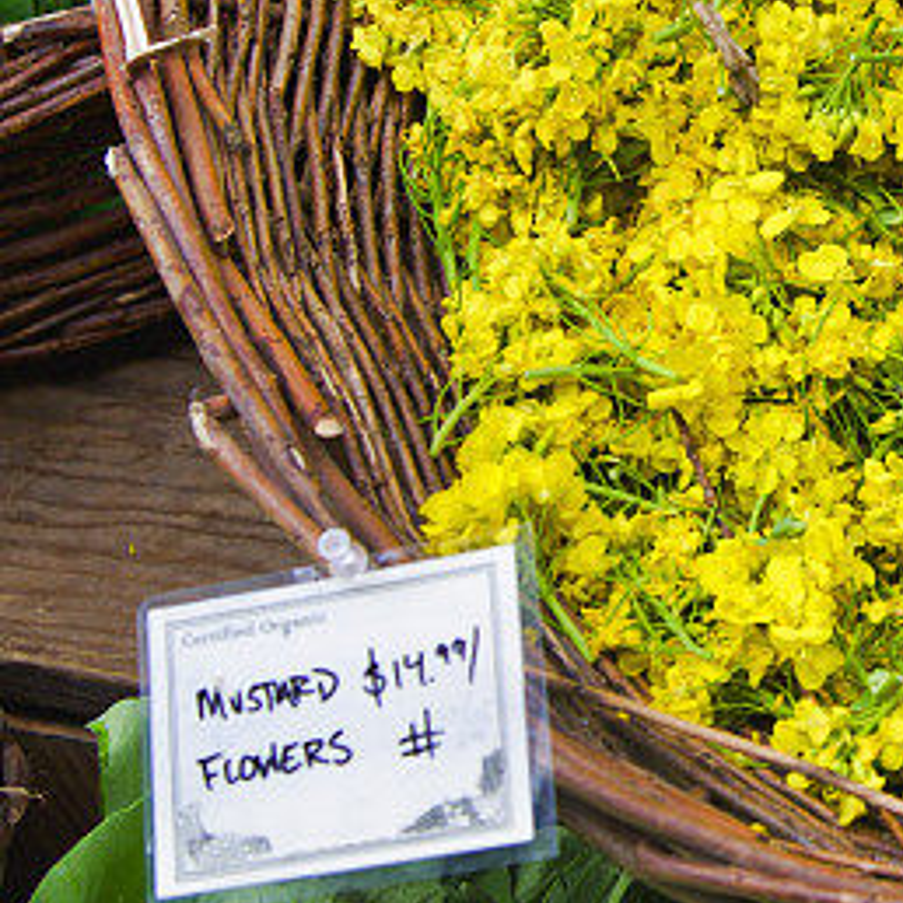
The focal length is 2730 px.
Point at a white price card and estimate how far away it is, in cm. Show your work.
Pixel: (337, 726)
Opposite edges: (152, 789), (523, 663)
Size in the image = √((523 − 152)² + (789 − 663)²) = 392 px
Physical size ≈ 9.9 cm
Depth = focal length × physical size ÷ size in the image = 2730 × 9.9 ÷ 392 = 68.9 cm
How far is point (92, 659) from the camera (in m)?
0.923
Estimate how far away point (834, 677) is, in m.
0.738
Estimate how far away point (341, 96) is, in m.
0.844
